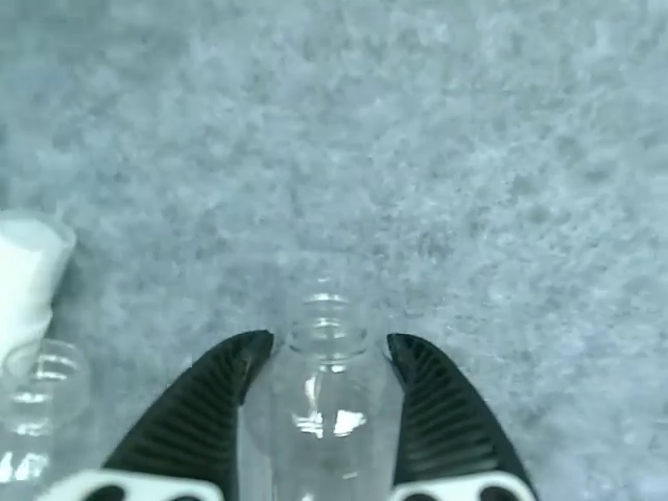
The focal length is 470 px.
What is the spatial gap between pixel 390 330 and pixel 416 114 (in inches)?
2.28

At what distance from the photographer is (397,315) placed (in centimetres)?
13.0

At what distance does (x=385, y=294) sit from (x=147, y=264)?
64mm

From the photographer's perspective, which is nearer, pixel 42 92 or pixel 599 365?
pixel 42 92

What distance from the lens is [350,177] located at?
11.6cm

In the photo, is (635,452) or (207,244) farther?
(635,452)

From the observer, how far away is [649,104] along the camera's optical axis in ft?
0.358

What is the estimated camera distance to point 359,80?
0.353ft

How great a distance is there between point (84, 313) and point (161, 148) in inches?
2.08

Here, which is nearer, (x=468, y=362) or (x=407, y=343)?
(x=407, y=343)

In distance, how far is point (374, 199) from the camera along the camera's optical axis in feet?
0.387

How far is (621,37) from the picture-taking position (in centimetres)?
10.4

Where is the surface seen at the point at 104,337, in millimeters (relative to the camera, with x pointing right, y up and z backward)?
(-68, -24, -133)

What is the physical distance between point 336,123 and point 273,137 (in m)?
0.015

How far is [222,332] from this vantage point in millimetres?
132

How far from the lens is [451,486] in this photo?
0.075 m

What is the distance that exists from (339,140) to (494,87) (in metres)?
0.037

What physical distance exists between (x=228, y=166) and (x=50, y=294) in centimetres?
5.4

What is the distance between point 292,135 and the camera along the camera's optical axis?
0.367 ft

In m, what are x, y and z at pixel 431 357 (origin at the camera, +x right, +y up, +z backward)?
(0.020, -0.024, -0.108)

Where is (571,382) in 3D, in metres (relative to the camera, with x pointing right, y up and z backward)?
(0.066, -0.038, -0.137)
